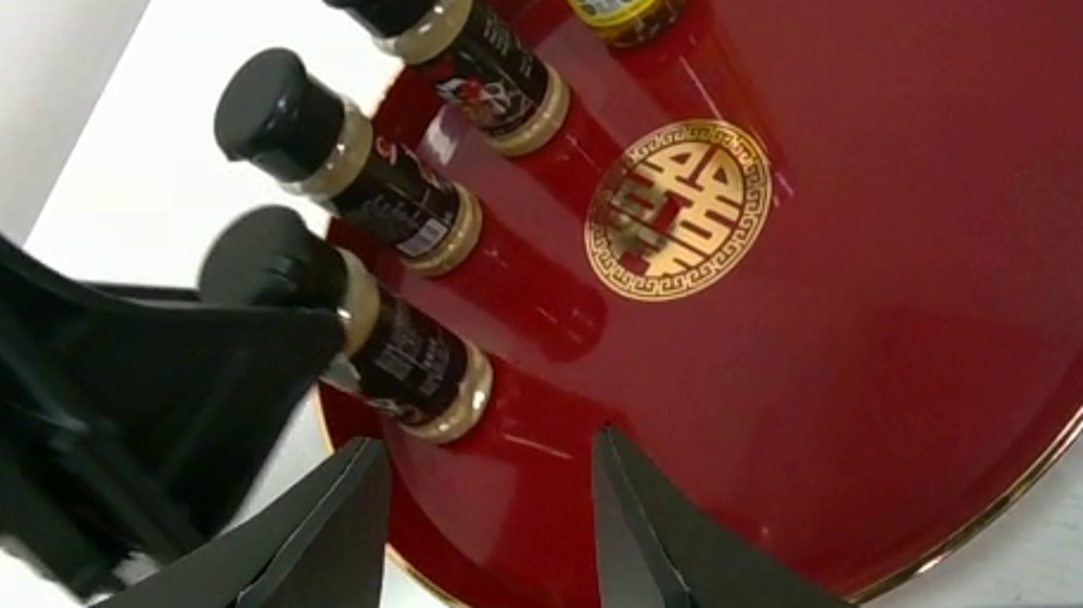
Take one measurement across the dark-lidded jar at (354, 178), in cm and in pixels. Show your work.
True size ≈ 10.8 cm
Opposite edges: (232, 82), (459, 261)
Size in the image = √((459 - 232)² + (261 - 82)²) = 289 px
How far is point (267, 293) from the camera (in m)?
0.26
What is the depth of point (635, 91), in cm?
35.7
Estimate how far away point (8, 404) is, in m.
0.19
